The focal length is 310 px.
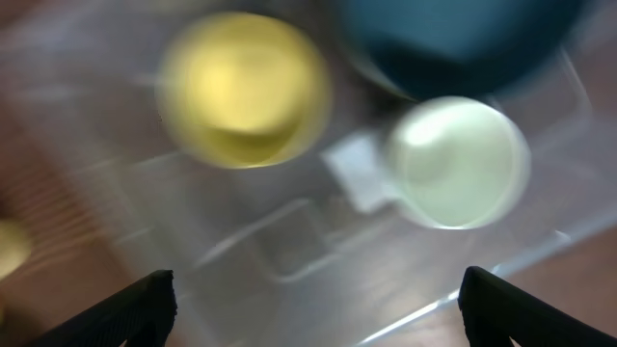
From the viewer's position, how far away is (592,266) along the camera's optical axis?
0.32 m

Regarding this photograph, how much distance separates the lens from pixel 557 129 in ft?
1.00

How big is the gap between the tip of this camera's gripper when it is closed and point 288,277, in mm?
260

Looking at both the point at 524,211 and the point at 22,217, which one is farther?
the point at 22,217

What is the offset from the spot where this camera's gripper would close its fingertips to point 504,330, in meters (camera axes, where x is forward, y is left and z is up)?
(-0.031, -0.041, 0.002)

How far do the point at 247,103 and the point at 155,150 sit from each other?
0.429 feet

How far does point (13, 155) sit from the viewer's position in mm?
350

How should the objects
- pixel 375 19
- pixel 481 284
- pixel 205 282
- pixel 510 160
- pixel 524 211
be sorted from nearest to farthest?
pixel 481 284
pixel 510 160
pixel 375 19
pixel 524 211
pixel 205 282

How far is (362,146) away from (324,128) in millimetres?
42

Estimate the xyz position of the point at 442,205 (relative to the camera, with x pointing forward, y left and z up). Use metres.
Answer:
(0.207, -0.087, -0.021)

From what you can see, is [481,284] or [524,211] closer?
[481,284]

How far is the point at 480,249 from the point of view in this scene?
323 mm

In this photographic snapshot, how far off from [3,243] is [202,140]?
257mm

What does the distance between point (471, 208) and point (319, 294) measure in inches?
7.91

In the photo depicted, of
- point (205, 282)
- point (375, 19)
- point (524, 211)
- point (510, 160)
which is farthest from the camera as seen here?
point (205, 282)

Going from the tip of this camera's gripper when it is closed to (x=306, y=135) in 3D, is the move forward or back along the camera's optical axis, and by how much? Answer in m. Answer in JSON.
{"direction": "forward", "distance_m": 0.173}

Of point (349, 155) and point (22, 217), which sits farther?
point (22, 217)

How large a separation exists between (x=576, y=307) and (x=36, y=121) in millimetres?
615

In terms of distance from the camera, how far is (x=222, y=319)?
0.35m

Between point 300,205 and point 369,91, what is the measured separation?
0.449 feet

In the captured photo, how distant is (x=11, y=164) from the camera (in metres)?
0.35

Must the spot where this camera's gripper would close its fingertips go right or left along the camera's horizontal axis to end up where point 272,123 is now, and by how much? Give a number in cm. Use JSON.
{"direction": "left", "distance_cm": 3.4}

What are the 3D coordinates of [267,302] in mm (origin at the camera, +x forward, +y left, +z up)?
(347, 48, -142)

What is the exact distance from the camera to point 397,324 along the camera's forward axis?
33.9 centimetres

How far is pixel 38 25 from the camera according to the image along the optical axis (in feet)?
1.09

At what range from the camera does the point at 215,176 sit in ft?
1.10

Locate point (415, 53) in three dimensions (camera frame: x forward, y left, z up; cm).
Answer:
(27.3, -9.2, 10.6)
